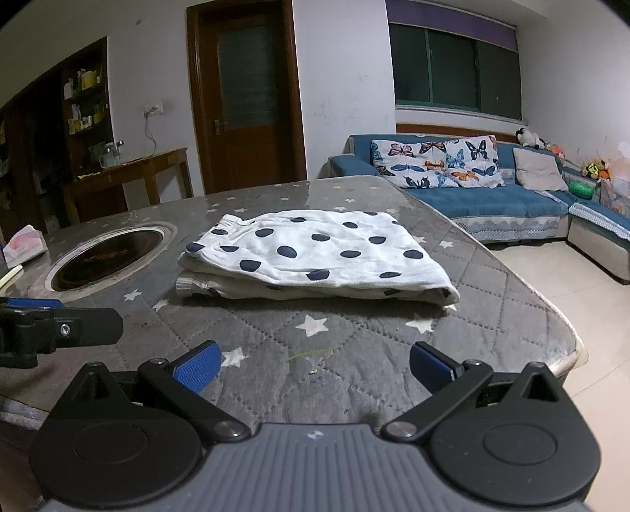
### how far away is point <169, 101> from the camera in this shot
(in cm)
That's 190.0 cm.

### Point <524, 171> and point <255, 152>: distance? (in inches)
About 97.1 in, straight-line.

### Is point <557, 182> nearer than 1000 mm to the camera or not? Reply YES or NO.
NO

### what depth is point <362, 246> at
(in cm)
It's 30.1 cm away.

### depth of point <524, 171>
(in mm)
Somewhere near 2057 mm.

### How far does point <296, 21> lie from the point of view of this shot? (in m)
Point <296, 21> sits about 1.679 m away.

